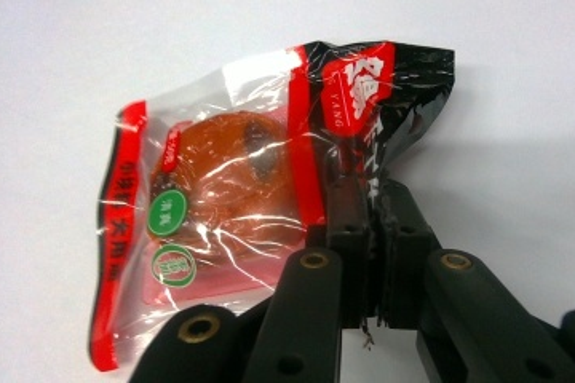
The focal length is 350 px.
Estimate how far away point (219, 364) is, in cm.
5.1
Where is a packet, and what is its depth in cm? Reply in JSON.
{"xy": [235, 147], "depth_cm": 12.9}
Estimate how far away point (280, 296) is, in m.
0.063
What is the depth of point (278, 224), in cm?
11.5
